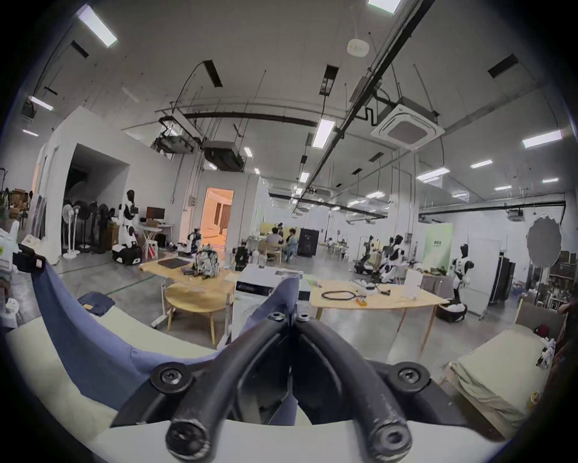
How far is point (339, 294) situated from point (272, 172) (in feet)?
30.409

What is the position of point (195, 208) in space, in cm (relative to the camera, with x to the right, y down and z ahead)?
(-358.7, -88.3, 588.6)

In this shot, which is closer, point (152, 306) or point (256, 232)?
point (152, 306)

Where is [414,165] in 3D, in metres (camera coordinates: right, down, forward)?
(5.085, -2.698, 5.404)

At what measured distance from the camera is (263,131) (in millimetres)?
6488

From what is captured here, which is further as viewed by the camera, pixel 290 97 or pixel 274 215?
pixel 274 215

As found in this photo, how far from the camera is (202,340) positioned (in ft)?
4.506

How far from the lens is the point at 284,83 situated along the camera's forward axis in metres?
3.590

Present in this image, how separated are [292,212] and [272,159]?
11.801ft

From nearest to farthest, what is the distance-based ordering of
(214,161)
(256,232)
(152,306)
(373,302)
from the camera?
(373,302)
(152,306)
(214,161)
(256,232)

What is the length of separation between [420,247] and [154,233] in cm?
889.0

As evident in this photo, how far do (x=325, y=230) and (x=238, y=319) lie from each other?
7.462 m

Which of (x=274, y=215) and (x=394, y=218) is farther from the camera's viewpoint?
(x=274, y=215)

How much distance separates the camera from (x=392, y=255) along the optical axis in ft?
11.677

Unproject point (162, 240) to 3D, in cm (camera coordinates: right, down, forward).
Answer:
(-405.2, 28.2, 452.7)

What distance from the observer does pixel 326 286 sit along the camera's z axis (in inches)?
66.94

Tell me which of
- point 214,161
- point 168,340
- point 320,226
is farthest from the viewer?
point 320,226

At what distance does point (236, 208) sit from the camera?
6033 millimetres

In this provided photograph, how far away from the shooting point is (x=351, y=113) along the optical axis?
2.678 meters

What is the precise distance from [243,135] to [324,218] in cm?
554.1

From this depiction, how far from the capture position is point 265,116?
10.716 feet

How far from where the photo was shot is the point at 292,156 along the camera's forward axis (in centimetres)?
852.9

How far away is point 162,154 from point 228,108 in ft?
9.113
